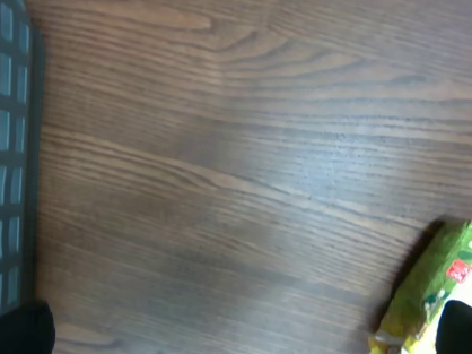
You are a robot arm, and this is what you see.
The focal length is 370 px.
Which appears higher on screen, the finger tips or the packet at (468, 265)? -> The packet at (468, 265)
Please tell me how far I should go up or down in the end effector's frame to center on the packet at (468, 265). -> Down 9.2 centimetres
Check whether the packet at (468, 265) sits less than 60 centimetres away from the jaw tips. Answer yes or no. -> Yes
